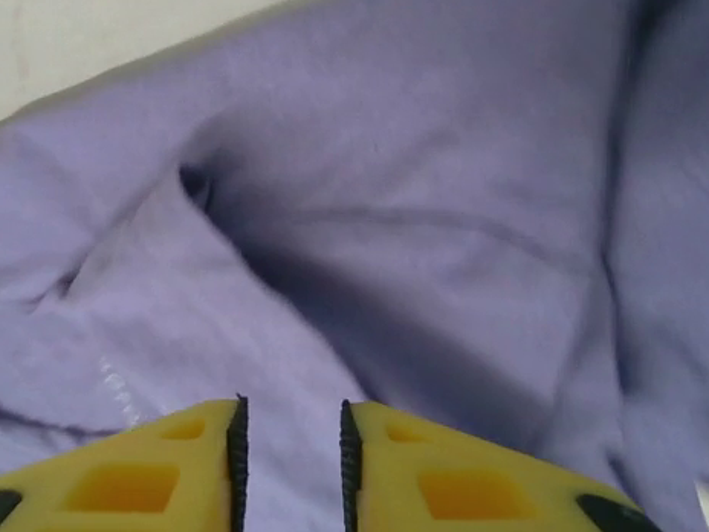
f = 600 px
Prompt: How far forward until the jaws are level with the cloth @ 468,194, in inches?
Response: Around 2.5in to go.

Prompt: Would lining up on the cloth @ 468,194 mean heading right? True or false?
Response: true

